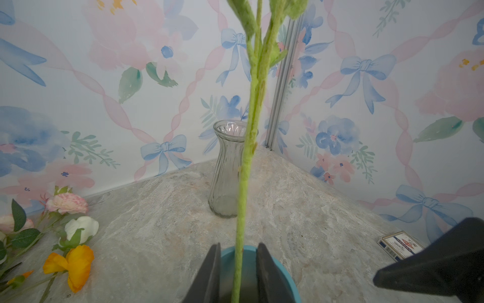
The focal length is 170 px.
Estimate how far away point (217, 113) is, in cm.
62.5
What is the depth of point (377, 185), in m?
0.565
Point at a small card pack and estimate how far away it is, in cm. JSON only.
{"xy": [399, 244], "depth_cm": 41.2}
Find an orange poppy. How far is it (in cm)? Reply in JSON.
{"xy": [76, 262], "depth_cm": 27.9}
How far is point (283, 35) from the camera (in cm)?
66.1
